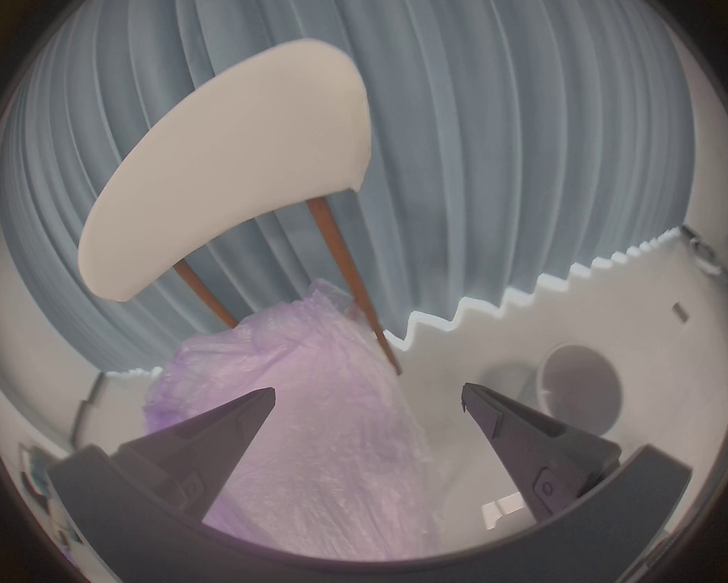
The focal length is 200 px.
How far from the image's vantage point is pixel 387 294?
21.61 inches

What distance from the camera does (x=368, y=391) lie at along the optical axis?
216 millimetres

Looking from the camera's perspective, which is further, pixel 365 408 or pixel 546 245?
pixel 546 245

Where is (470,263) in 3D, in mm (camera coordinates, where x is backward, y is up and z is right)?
(-615, 91, 351)

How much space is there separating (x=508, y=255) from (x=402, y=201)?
353 millimetres

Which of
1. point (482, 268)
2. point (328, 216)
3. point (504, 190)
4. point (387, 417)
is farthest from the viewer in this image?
point (482, 268)

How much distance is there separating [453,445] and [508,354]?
346mm

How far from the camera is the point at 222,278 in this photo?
502mm

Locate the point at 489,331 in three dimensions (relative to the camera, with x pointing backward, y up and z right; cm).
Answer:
(-65.8, -14.6, 45.9)

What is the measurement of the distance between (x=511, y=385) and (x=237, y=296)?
34.71 inches

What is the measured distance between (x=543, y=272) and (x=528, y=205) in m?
0.391

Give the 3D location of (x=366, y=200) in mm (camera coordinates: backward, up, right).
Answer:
(-390, 186, 6)

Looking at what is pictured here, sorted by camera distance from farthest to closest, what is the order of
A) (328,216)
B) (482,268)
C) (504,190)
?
1. (482,268)
2. (504,190)
3. (328,216)

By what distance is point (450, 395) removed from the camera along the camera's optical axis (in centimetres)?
55.1

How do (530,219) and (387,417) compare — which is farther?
(530,219)

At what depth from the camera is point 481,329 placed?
26.45 inches

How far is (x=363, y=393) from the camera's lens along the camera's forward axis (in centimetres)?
21.5

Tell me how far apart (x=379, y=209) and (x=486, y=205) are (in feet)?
0.980

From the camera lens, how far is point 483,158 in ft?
1.275

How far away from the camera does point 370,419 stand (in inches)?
7.61

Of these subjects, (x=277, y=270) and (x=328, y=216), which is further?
(x=277, y=270)

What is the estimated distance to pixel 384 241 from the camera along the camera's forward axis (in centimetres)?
46.7
